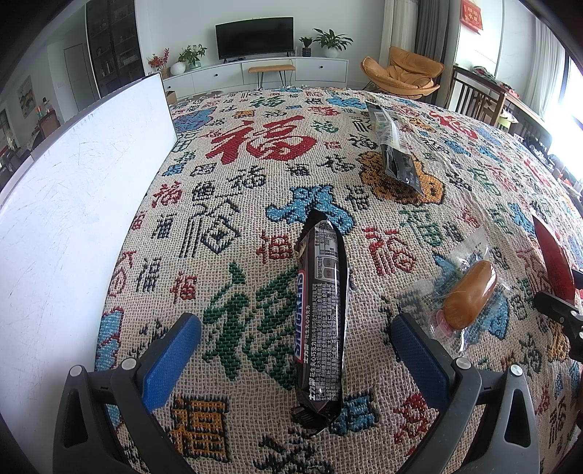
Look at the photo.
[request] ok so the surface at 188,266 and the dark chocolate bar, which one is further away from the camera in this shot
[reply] The surface at 188,266.
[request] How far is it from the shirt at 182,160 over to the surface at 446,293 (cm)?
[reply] Not in the image.
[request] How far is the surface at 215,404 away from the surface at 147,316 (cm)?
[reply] 6.5 centimetres.
